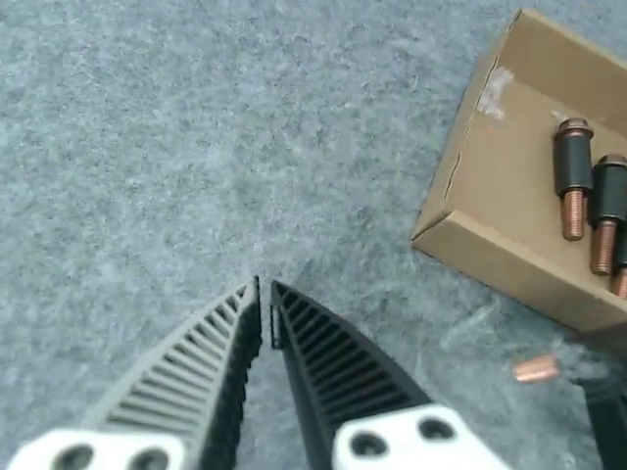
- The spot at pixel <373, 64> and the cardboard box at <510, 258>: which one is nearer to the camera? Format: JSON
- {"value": "cardboard box at <510, 258>"}
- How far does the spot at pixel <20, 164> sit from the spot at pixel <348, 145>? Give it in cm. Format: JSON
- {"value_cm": 16.1}
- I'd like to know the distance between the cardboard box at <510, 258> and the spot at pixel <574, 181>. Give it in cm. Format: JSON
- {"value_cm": 9.0}
